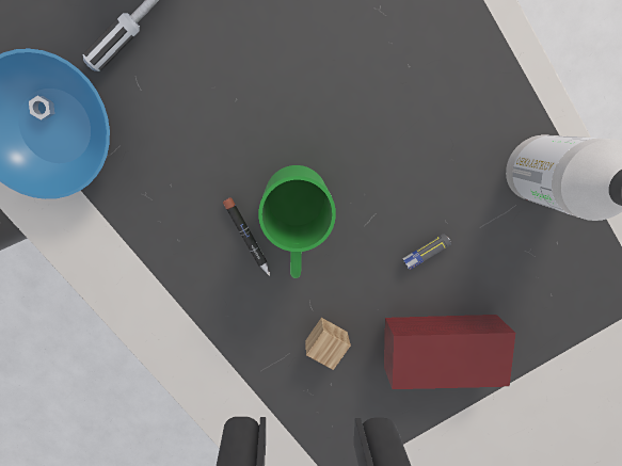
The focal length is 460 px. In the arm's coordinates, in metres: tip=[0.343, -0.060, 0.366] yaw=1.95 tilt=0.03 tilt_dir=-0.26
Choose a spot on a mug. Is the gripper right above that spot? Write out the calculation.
Mug: pixel (297, 212)
Going straight down, the gripper lands at: (297, 219)
Offset right in the picture: about 0.000 m
Offset up in the picture: about 0.006 m
Picture right, in the arm's axes = (cos(yaw), sin(yaw)) = (cos(1.95), sin(1.95)) = (-0.370, 0.929)
Picture up, in the arm's axes = (-sin(yaw), cos(yaw)) = (-0.929, -0.370)
Move = offset right * picture right + offset up * picture up = 0.000 * (-0.370, 0.929) + 0.006 * (-0.929, -0.370) = (-0.006, -0.002) m
Goal = tip + move = (0.343, -0.060) + (-0.006, -0.002) = (0.337, -0.062) m
Distance to move = sqrt((-0.006)^2 + (-0.002)^2) = 0.006 m
Lined up (within 0.02 m)? 0.006 < 0.02, so yes
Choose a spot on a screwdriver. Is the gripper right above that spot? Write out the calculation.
Screwdriver: pixel (115, 37)
Going straight down, the gripper lands at: (297, 219)
Offset right in the picture: about -0.168 m
Offset up in the picture: about 0.170 m
Picture right, in the arm's axes = (cos(yaw), sin(yaw)) = (cos(1.95), sin(1.95)) = (-0.370, 0.929)
Picture up, in the arm's axes = (-sin(yaw), cos(yaw)) = (-0.929, -0.370)
Move = offset right * picture right + offset up * picture up = -0.168 * (-0.370, 0.929) + 0.170 * (-0.929, -0.370) = (-0.096, -0.219) m
Goal = tip + move = (0.343, -0.060) + (-0.096, -0.219) = (0.247, -0.279) m
Distance to move = sqrt((-0.096)^2 + (-0.219)^2) = 0.239 m
Lined up (within 0.02 m)? 0.239 >= 0.02, so no
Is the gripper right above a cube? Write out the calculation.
Cube: pixel (327, 343)
Going straight down, the gripper lands at: (297, 219)
Offset right in the picture: about 0.034 m
Offset up in the picture: about -0.128 m
Picture right, in the arm's axes = (cos(yaw), sin(yaw)) = (cos(1.95), sin(1.95)) = (-0.370, 0.929)
Picture up, in the arm's axes = (-sin(yaw), cos(yaw)) = (-0.929, -0.370)
Move = offset right * picture right + offset up * picture up = 0.034 * (-0.370, 0.929) + (-0.128) * (-0.929, -0.370) = (0.106, 0.079) m
Goal = tip + move = (0.343, -0.060) + (0.106, 0.079) = (0.449, 0.019) m
Distance to move = sqrt(0.106^2 + 0.079^2) = 0.132 m
Lined up (within 0.02 m)? 0.132 >= 0.02, so no
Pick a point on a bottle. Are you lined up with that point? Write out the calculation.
Bottle: pixel (569, 174)
Going straight down, the gripper lands at: (297, 219)
Offset right in the picture: about 0.213 m
Offset up in the picture: about 0.060 m
Picture right, in the arm's axes = (cos(yaw), sin(yaw)) = (cos(1.95), sin(1.95)) = (-0.370, 0.929)
Picture up, in the arm's axes = (-sin(yaw), cos(yaw)) = (-0.929, -0.370)
Move = offset right * picture right + offset up * picture up = 0.213 * (-0.370, 0.929) + 0.060 * (-0.929, -0.370) = (-0.135, 0.176) m
Goal = tip + move = (0.343, -0.060) + (-0.135, 0.176) = (0.208, 0.116) m
Distance to move = sqrt((-0.135)^2 + 0.176^2) = 0.222 m
Lined up (within 0.02 m)? 0.222 >= 0.02, so no
